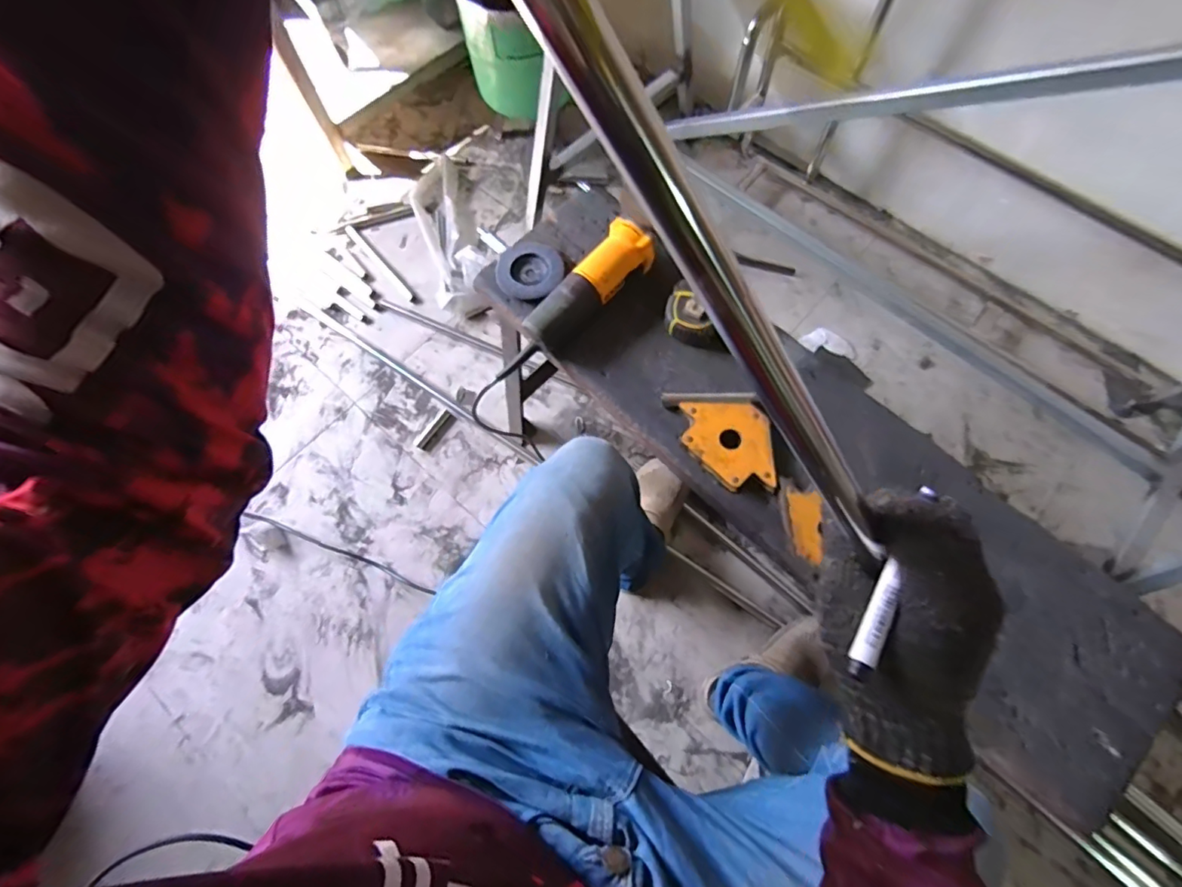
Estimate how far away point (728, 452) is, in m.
0.646
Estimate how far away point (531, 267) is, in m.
0.753
